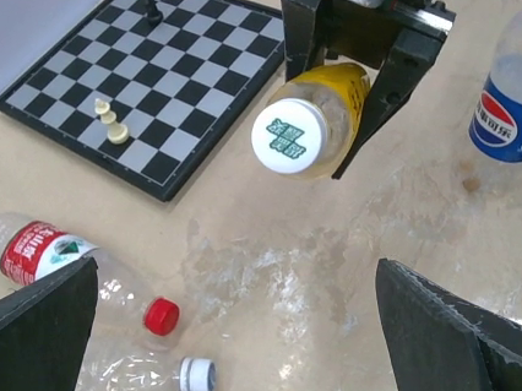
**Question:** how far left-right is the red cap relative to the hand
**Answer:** Left by 7.9 cm.

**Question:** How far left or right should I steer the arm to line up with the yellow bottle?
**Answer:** Right by 2.5 cm.

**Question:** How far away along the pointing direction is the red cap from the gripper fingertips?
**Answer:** 11.9 cm.

